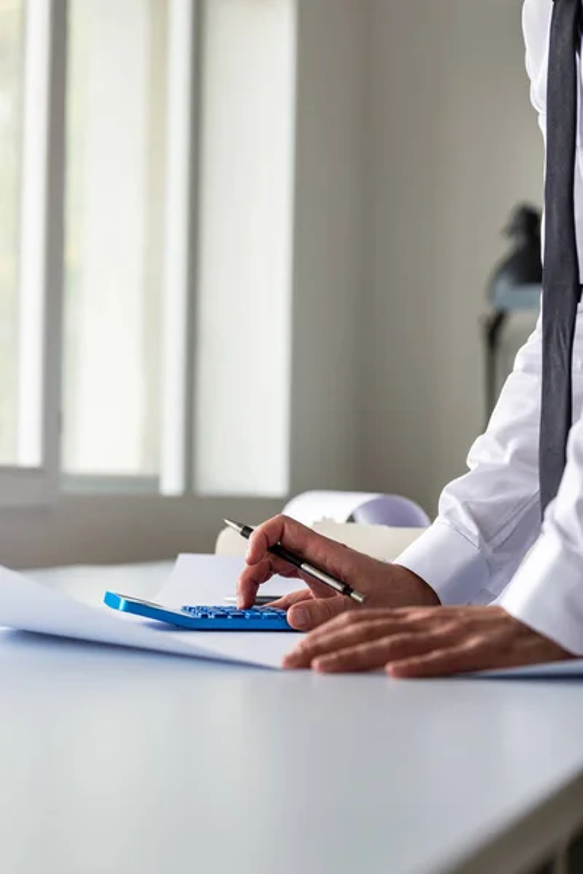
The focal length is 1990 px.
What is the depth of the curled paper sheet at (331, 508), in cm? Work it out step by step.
Endpoints: (285, 506), (380, 496)
True size ≈ 14.3 cm
Apparent size = sqrt((380 - 285)^2 + (506 - 496)^2) = 96 px
Depth = focal length * true size / apparent size = 1990 * 14.3 / 96 = 296.4 cm
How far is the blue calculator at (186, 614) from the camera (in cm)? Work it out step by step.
Endpoints: (105, 605), (288, 624)
True size ≈ 16.3 cm
Apparent size = sqrt((288 - 105)^2 + (624 - 605)^2) = 184 px
Depth = focal length * true size / apparent size = 1990 * 16.3 / 184 = 176.3 cm
